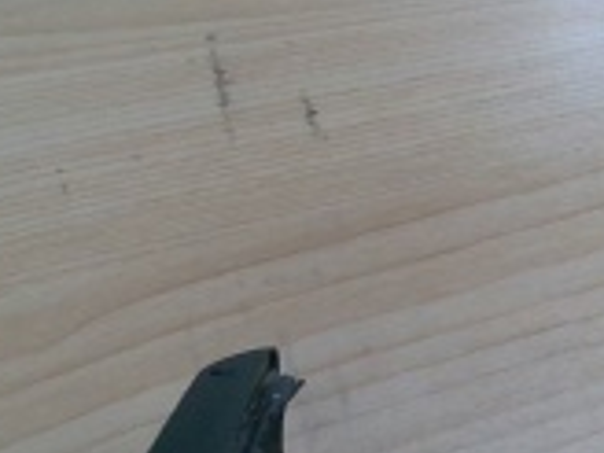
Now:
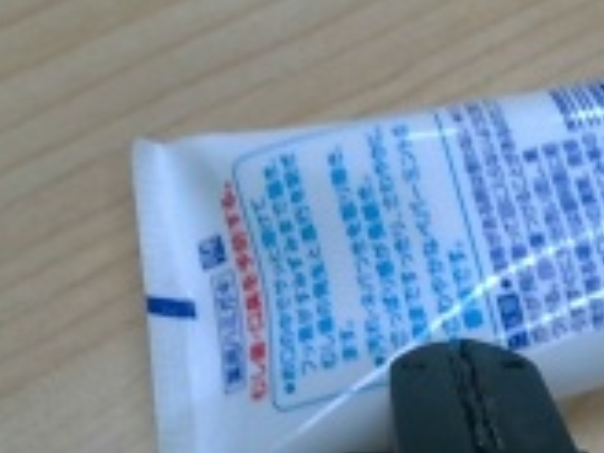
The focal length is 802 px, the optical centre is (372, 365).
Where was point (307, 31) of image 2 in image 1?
out of view
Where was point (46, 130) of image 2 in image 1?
out of view
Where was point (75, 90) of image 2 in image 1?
out of view
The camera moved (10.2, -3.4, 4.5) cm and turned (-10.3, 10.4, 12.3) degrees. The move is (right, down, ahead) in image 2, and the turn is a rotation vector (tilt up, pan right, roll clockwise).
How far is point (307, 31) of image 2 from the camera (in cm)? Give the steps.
Same point in image 1: out of view, so can't triangulate
Depth ≈ 14.9 cm
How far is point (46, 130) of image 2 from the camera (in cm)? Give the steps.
Same point in image 1: out of view, so can't triangulate
Depth ≈ 13.9 cm
